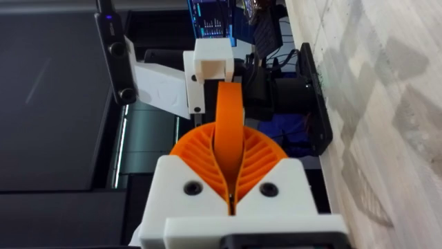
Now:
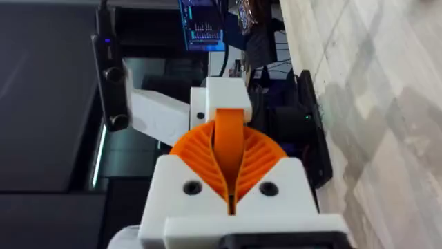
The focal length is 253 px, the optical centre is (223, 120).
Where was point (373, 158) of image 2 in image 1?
[366, 112]
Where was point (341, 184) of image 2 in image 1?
[340, 144]
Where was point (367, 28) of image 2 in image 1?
out of view
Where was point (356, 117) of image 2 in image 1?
[350, 76]
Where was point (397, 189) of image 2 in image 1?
[386, 136]
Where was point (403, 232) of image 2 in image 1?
[393, 175]
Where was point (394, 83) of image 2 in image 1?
[380, 33]
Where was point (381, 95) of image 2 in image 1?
[370, 49]
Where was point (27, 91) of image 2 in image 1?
[49, 93]
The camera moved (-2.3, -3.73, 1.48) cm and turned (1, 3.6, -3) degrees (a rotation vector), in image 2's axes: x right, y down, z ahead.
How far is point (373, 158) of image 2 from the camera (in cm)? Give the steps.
Match in image 1: (366, 112)
Lens distortion: small
Corrected for the turn = (366, 112) rotated by (-1, -3.6, 3) degrees = (346, 123)
Disparity in y = 123 - 158 = -35 px
Pixels from centre = 123 - 120 = 3 px
Depth = (focal length * move down - pixels from centre * move ahead) / disparity = (253 * (-3.73) - 3 * 1.48) / (-35) = (-943.69 - 4.44) / (-35) = -948.13 / (-35) = 27.1 cm
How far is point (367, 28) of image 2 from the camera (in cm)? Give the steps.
Match in image 1: out of view, so can't triangulate
Depth ≈ 29.2 cm
